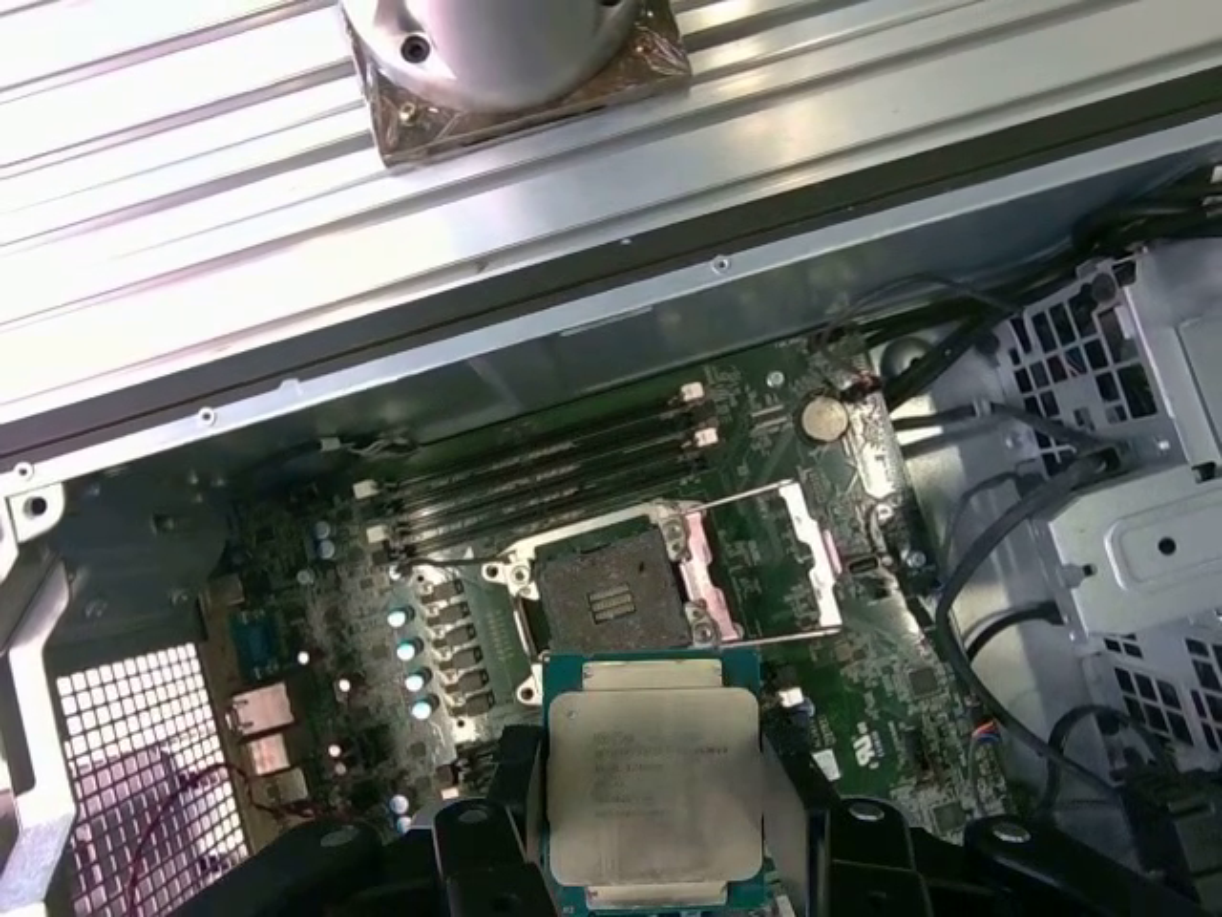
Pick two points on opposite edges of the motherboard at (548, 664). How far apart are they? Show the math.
Physical span ≈ 30.3 cm
Edge pixels: (237, 737), (936, 573)
Apparent span = sqrt((936 - 237)^2 + (737 - 573)^2) = 718 px
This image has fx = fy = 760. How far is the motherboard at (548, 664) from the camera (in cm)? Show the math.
Distance = focal length * physical span / apparent span = 760 * 30.3 / 718 = 32.1 cm
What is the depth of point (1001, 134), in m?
0.20
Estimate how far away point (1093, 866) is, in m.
0.10
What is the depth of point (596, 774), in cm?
15.1
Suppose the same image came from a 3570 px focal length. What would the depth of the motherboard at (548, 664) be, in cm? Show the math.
Distance = focal length * physical span / apparent span = 3570 * 30.3 / 718 = 150.7 cm
